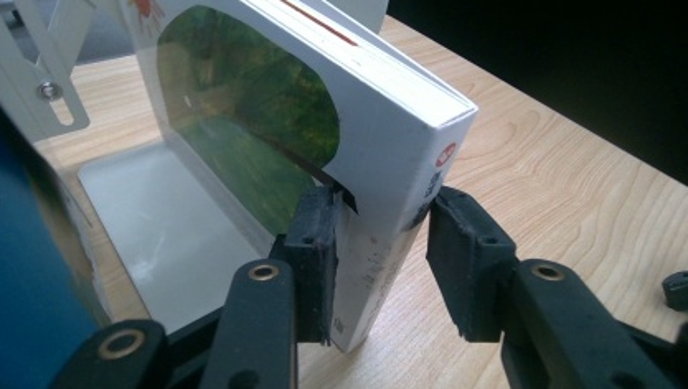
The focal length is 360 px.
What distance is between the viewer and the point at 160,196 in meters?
0.21

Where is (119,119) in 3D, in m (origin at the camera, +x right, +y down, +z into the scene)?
(-0.155, -0.052, 0.247)

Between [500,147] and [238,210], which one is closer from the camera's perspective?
[238,210]

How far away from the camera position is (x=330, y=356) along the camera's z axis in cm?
16.2

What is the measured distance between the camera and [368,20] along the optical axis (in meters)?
0.10

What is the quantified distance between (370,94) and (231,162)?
10.9 centimetres

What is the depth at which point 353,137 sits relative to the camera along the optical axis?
3.21 inches

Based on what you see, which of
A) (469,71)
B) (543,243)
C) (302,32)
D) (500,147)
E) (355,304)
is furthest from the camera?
(469,71)

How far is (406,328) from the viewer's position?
0.578ft

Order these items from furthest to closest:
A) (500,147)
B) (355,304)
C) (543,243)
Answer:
(500,147) > (543,243) > (355,304)

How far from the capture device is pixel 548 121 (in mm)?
334

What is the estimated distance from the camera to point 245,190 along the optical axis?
167 mm

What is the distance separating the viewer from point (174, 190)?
0.21 metres

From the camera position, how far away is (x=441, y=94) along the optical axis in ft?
0.24

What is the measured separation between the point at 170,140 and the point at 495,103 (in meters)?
0.28

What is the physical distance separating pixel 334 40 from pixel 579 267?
0.714 feet

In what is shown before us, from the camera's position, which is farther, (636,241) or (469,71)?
(469,71)

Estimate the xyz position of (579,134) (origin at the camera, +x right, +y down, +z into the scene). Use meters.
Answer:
(0.217, -0.055, 0.326)

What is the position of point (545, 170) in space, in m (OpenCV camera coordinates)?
(0.159, -0.019, 0.281)

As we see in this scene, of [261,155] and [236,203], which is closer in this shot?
[261,155]

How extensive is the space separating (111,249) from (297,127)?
0.14 m

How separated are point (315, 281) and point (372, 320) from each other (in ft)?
0.28

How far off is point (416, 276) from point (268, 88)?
0.14 m
